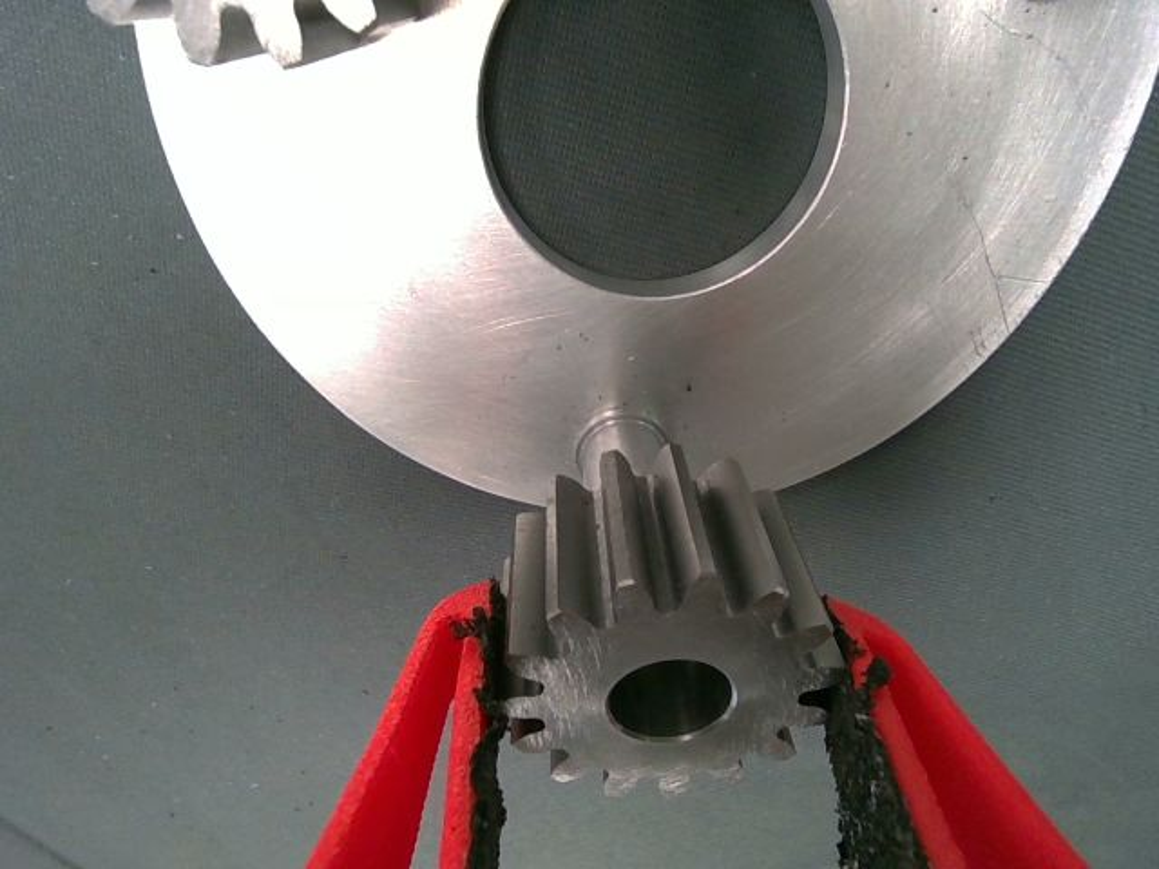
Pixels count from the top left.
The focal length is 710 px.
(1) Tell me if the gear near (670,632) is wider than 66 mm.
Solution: Nope.
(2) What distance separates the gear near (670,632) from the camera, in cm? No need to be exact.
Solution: Maybe 8 cm.
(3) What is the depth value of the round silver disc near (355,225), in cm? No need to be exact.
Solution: The depth is 10 cm.
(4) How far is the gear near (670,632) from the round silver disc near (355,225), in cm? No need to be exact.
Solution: About 7 cm, straight-line.
